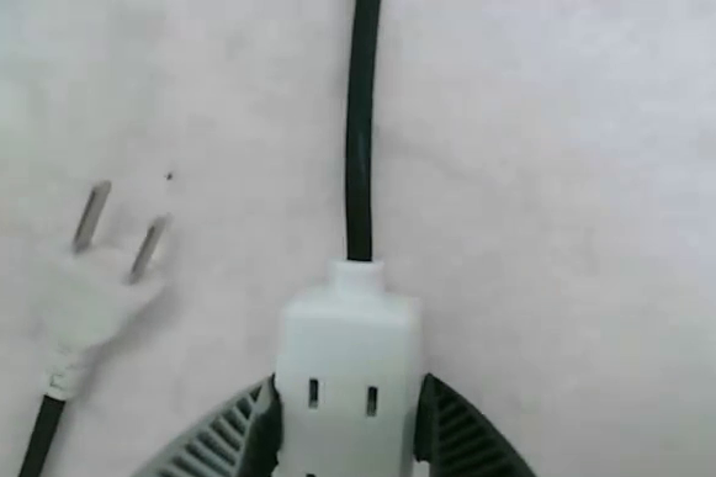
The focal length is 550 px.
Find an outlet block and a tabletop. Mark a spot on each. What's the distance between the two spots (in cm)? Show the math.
Outlet block: pixel (343, 371), depth ≈ 11.4 cm
Tabletop: pixel (571, 185), depth ≈ 11.6 cm
Offset in the image plane ≈ 6.1 cm
Depth offset = 11.6 − 11.4 = 0.2 cm
Straight-line distance = √(offset in the image plane² + depth offset²) = √(6.1² + 0.2²) = 6.1 cm
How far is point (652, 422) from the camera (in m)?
0.14
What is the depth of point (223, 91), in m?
0.11
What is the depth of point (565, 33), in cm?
10.5
